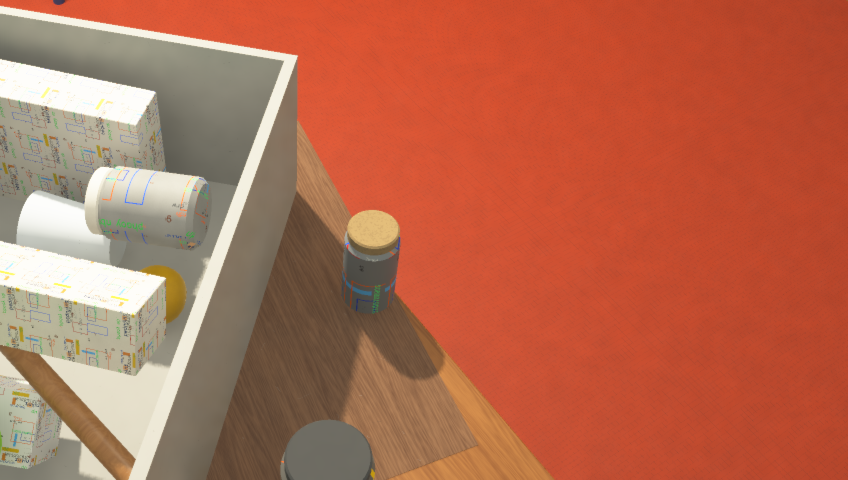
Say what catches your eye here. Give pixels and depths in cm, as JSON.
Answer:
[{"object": "jar", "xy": [370, 261], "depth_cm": 110.3}]

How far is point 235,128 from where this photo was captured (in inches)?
47.98

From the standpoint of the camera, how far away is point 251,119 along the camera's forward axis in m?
1.204

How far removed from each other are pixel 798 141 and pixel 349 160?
3.647ft

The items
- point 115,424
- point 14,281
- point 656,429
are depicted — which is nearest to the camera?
point 14,281

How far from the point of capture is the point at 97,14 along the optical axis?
251.6 centimetres

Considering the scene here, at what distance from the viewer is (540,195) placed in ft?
7.369

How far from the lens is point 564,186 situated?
227.3cm

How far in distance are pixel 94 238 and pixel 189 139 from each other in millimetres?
188

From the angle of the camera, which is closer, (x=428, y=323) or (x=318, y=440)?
(x=318, y=440)

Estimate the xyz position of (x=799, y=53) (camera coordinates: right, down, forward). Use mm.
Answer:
(1018, -506, 2709)

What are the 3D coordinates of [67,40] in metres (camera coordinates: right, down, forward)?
(-0.411, -0.230, 1.152)

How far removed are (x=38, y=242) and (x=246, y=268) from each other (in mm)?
259

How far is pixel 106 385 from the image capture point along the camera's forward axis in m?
1.078

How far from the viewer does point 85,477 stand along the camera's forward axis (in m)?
1.005

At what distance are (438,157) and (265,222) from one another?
121.2cm

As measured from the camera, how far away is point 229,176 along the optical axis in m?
1.282

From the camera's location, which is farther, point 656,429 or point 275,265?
point 656,429
